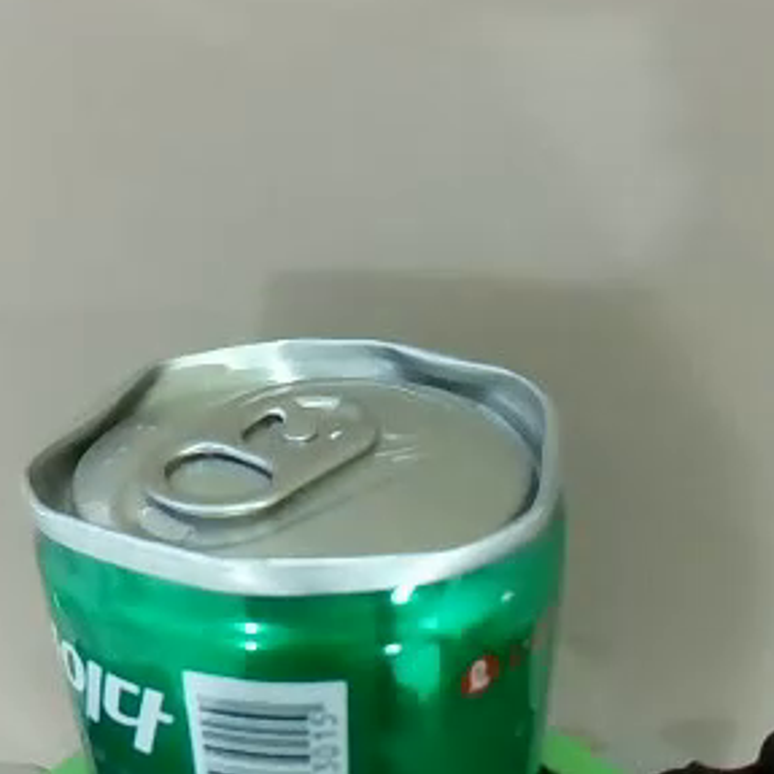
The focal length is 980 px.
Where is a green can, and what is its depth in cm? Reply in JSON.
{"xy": [303, 535], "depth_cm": 9.0}
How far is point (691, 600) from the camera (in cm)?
14.2
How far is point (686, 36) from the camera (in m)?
0.116
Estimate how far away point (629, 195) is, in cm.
12.6
